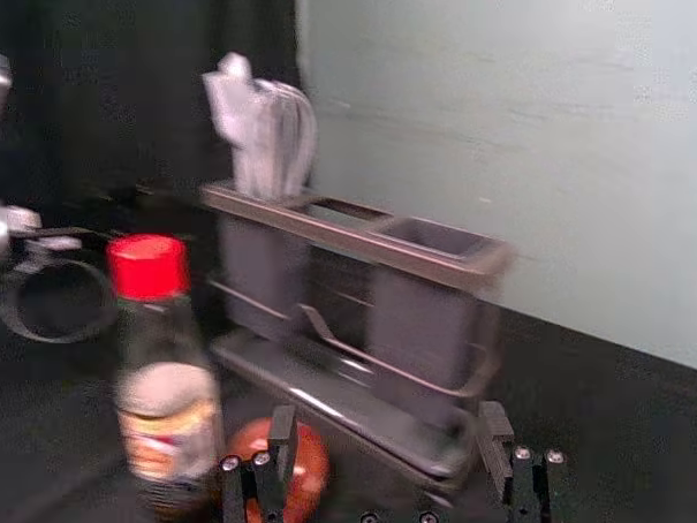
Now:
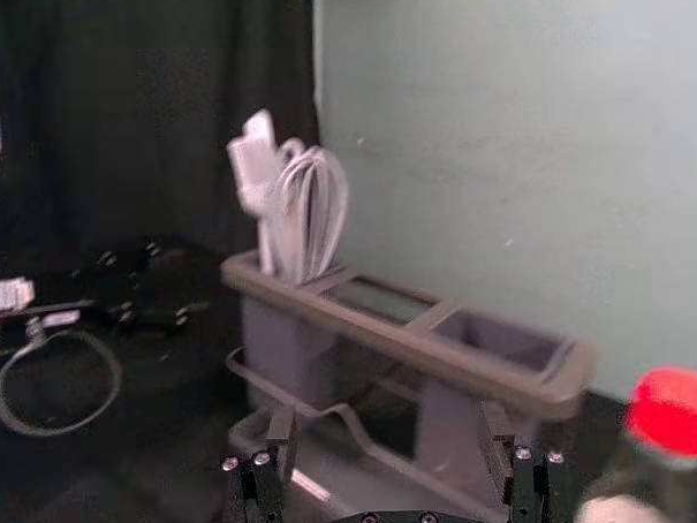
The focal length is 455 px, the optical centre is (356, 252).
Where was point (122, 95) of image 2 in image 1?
[110, 52]
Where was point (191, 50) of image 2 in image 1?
[177, 10]
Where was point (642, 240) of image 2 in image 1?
[601, 195]
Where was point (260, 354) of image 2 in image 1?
[238, 269]
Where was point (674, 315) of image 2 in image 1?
[629, 265]
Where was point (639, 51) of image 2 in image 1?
[602, 14]
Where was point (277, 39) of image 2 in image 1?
[261, 2]
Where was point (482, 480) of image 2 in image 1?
[420, 355]
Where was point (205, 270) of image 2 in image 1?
[192, 221]
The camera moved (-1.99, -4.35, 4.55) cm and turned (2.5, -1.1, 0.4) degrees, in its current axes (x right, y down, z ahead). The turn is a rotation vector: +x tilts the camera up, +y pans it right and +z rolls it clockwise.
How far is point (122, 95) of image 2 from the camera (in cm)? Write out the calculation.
Same point in image 1: (110, 52)
Lens distortion: small
With the camera's turn undone = (110, 52) rotated by (-2.5, 1.1, -0.4) degrees = (124, 79)
Parallax in y = 79 − 95 = -16 px
Pixels from centre = 79 − 252 = -173 px
Depth = (focal length × move down − pixels from centre × move ahead) / parallax = (455 × (-4.35) − (-173) × 4.55) / (-16) = (-1979.25 − (-787.15)) / (-16) = -1192.1 / (-16) = 74.5 cm
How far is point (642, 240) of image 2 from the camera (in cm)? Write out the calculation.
Same point in image 1: (601, 195)
Lens distortion: small
With the camera's turn undone = (601, 195) rotated by (-2.5, 1.1, -0.4) degrees = (611, 213)
Parallax in x = 611 − 642 = -31 px
Pixels from centre = 611 − 356 = 255 px
Depth = (focal length × move right − pixels from centre × move ahead) / parallax = (455 × (-1.99) − 255 × 4.55) / (-31) = (-905.45 − 1160.25) / (-31) = -2065.7 / (-31) = 66.6 cm
